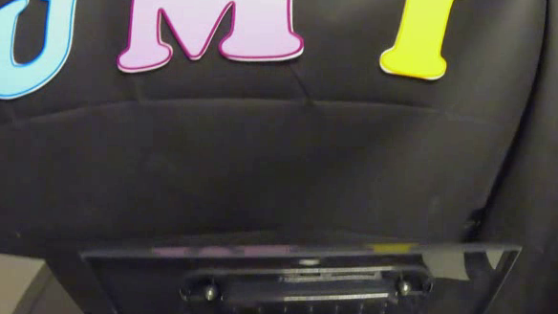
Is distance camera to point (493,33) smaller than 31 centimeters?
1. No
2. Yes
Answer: 1
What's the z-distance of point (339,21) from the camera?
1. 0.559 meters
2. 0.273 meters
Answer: 1
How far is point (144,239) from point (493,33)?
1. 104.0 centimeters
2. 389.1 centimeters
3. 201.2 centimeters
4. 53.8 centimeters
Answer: 1
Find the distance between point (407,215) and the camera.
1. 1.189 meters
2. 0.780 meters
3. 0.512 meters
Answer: 2
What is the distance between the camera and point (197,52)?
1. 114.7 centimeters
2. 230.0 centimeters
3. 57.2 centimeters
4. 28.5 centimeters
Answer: 3
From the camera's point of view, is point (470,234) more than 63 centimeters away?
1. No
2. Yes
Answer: 2
